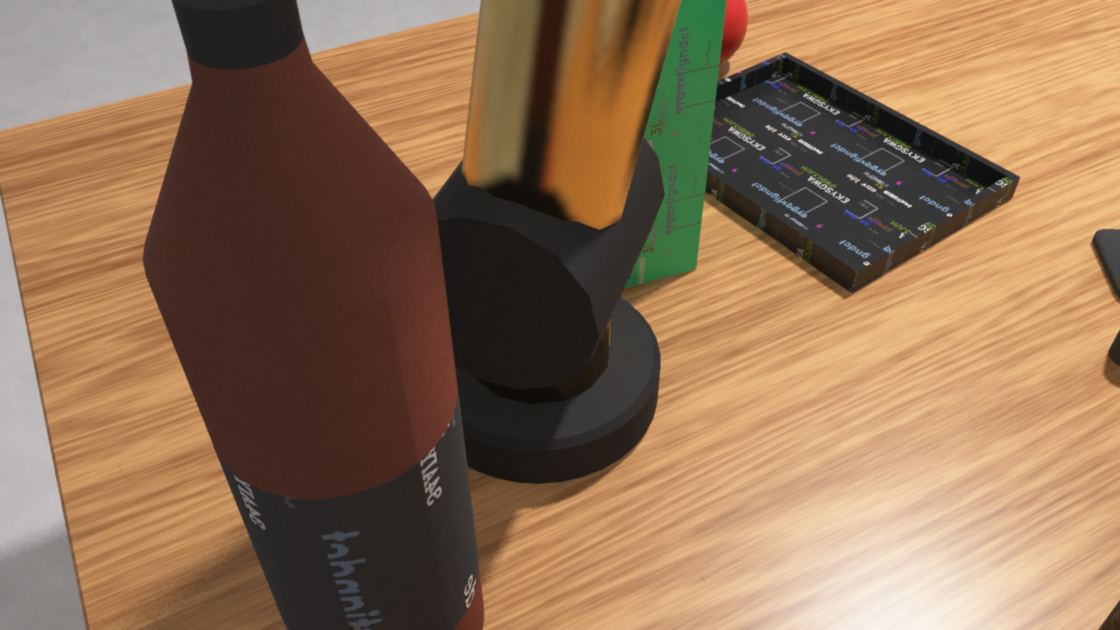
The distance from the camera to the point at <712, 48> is 52.9 cm.
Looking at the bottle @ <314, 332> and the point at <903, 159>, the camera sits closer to the bottle @ <314, 332>.
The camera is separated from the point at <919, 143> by 73.2 cm.
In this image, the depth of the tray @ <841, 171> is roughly 71.3 cm.
